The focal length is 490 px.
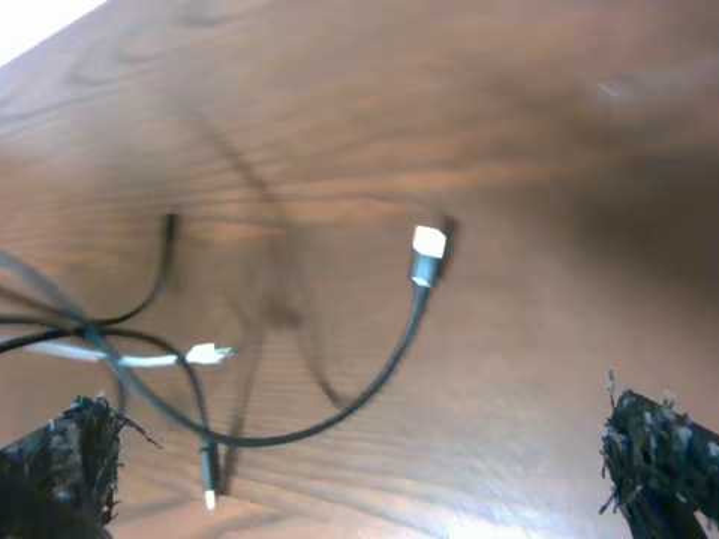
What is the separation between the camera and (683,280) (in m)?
0.216

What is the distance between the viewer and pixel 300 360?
0.308 meters

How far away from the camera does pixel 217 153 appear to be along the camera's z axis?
399mm

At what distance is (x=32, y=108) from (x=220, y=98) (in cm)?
35.7

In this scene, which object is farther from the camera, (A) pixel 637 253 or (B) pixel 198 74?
(B) pixel 198 74

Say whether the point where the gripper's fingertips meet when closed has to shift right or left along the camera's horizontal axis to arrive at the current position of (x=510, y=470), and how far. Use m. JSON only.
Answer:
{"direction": "right", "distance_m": 0.073}

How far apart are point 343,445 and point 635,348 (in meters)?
0.160

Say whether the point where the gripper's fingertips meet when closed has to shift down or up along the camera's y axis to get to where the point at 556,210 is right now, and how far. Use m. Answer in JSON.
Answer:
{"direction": "up", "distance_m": 0.065}

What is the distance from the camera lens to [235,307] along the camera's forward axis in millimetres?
347

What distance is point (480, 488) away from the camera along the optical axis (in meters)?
0.237

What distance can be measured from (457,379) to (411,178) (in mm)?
123

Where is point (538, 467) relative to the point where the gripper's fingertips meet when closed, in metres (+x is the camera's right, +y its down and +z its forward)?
(0.085, 0.058, 0.132)

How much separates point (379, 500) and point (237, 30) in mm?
394

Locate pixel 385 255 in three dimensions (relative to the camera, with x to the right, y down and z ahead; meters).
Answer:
(0.016, -0.009, 0.296)

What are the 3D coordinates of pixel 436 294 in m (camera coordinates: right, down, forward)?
(0.043, 0.014, 0.274)

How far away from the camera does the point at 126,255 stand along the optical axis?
427 millimetres

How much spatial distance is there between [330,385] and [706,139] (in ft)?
0.758

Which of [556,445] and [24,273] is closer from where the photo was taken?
[556,445]

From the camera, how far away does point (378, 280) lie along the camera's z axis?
29.4 centimetres

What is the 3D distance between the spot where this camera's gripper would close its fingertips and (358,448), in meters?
0.191

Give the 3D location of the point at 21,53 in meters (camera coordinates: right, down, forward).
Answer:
(-0.475, -0.304, 0.669)

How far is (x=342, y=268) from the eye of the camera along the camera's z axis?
0.309m

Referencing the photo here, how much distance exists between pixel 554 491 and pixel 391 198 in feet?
0.595

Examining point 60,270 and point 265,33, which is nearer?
point 265,33

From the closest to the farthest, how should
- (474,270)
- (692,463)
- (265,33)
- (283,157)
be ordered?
(692,463)
(474,270)
(283,157)
(265,33)

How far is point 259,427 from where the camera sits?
1.021 ft

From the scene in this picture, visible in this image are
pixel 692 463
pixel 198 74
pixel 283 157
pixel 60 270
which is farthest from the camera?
pixel 60 270
